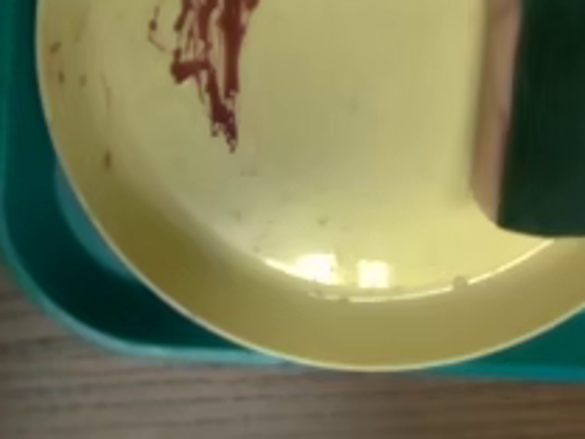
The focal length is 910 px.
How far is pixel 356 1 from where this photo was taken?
0.238 meters

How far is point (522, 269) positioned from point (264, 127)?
0.090 metres

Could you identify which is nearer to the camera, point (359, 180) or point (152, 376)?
point (359, 180)

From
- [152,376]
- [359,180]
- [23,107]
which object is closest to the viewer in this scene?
[23,107]

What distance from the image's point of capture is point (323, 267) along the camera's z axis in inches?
10.71

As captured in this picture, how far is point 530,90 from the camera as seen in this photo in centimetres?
22.4

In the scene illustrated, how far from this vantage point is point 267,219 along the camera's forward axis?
0.866 feet

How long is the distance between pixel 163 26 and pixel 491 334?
12.8cm

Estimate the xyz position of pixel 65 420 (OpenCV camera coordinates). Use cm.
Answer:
(-6.8, 6.1, 29.0)

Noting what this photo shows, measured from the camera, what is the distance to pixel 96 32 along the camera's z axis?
0.235 m

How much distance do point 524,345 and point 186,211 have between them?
4.45 inches

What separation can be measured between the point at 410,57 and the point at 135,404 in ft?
0.446

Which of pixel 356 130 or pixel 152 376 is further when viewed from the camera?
pixel 152 376

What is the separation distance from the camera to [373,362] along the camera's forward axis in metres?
0.267

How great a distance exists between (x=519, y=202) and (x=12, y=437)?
0.169m

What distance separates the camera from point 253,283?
0.268 meters

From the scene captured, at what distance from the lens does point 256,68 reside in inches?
9.60

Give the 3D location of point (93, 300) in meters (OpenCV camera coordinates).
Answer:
(-0.055, 0.022, 0.263)

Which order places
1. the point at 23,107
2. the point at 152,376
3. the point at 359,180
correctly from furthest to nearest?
the point at 152,376
the point at 359,180
the point at 23,107

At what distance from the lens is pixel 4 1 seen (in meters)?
0.223

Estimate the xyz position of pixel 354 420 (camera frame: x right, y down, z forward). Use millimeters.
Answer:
(21, 65, 301)

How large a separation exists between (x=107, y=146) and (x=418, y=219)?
9.1cm

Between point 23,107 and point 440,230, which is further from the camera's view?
point 440,230
